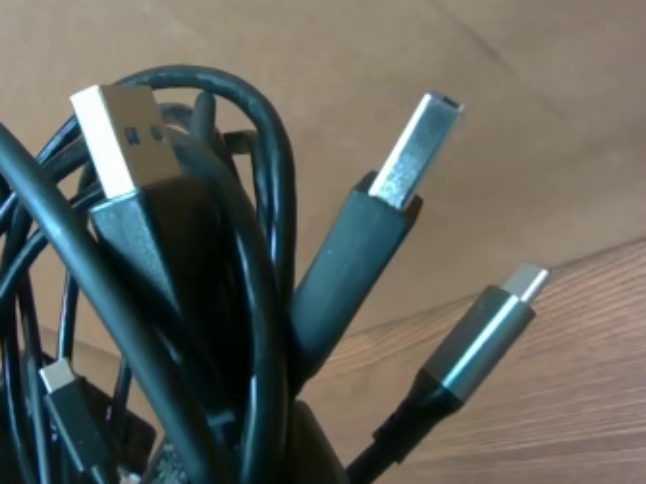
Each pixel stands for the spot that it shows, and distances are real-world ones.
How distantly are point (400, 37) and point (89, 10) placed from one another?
8.50 inches

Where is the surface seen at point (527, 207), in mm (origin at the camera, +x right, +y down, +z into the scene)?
(175, -31, 556)

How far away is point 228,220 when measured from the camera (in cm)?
8.9

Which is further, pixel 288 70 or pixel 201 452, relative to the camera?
pixel 288 70

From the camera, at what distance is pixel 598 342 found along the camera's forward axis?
567mm

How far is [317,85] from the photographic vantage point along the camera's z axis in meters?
0.458

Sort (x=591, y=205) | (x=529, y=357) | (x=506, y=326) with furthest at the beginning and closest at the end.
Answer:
(x=529, y=357), (x=591, y=205), (x=506, y=326)

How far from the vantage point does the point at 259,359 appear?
0.275 feet

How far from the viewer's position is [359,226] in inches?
3.37

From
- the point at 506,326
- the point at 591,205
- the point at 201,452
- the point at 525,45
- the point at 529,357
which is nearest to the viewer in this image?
the point at 201,452

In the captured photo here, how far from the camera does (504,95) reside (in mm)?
449

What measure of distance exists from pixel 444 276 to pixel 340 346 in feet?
0.712

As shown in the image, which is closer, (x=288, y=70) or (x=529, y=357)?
(x=288, y=70)

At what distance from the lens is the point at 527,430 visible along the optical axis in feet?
1.917

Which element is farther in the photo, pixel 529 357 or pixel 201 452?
pixel 529 357

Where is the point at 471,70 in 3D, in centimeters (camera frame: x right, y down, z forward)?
(10.1, -11.8, 43.3)

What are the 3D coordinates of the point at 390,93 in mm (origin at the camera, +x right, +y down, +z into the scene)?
(49, -109, 458)

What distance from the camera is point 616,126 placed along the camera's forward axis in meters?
0.465

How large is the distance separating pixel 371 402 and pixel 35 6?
1.807 feet

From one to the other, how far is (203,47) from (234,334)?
38.7cm

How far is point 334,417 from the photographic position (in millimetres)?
789

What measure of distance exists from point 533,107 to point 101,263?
1.412 feet

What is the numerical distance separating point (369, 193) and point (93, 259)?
0.037m
